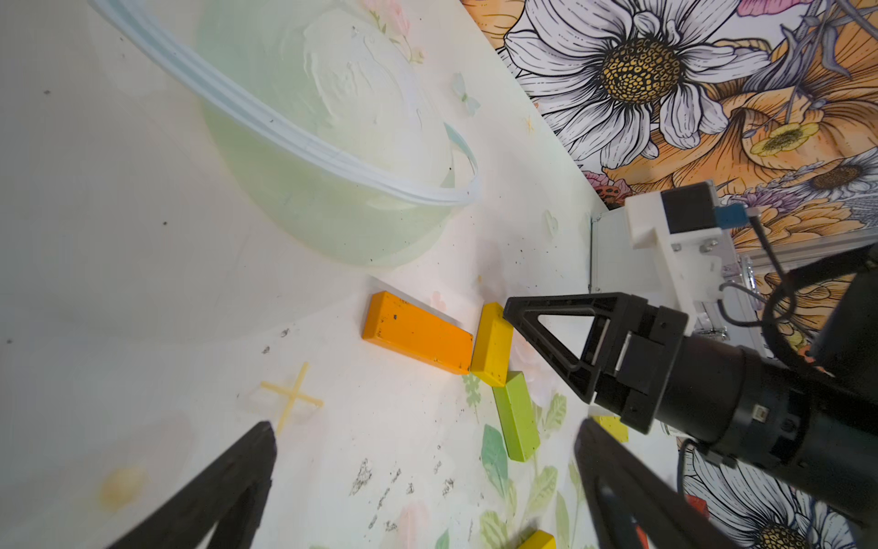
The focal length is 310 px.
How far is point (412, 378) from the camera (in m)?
0.21
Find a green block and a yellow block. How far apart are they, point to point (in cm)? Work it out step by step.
Green block: at (510, 395), depth ≈ 25.3 cm
Yellow block: at (492, 351), depth ≈ 24.6 cm
Gap across the image ≈ 3.9 cm
Depth gap = 25.3 − 24.6 = 0.7 cm
Total distance = √(gap across the image² + depth gap²) = √(3.9² + 0.7²) = 4.0 cm
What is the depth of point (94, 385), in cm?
11.0
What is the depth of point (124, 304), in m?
0.12
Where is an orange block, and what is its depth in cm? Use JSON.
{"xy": [404, 328], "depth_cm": 19.2}
